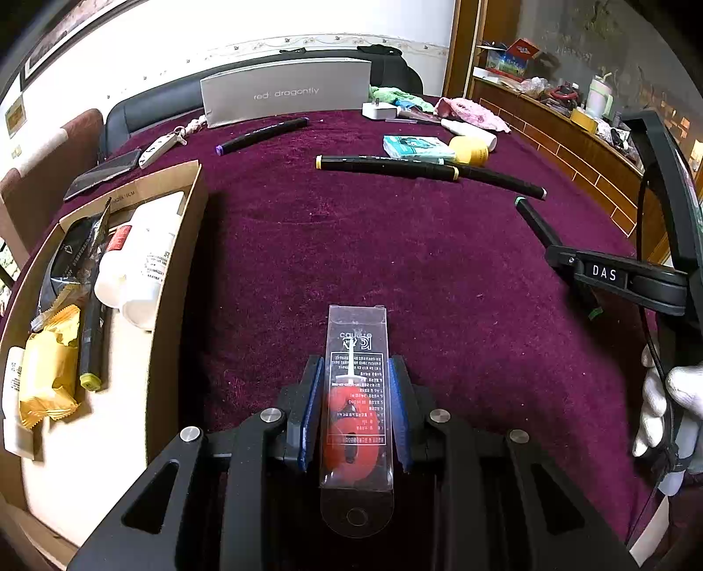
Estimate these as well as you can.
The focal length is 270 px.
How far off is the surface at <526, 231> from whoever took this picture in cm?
20.8 cm.
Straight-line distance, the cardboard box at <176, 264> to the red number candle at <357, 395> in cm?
11.8 cm.
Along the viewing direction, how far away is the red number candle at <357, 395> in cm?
10.0 cm.
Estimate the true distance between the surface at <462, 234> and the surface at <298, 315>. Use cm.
13.9 cm.
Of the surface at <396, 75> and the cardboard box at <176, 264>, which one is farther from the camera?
The surface at <396, 75>.
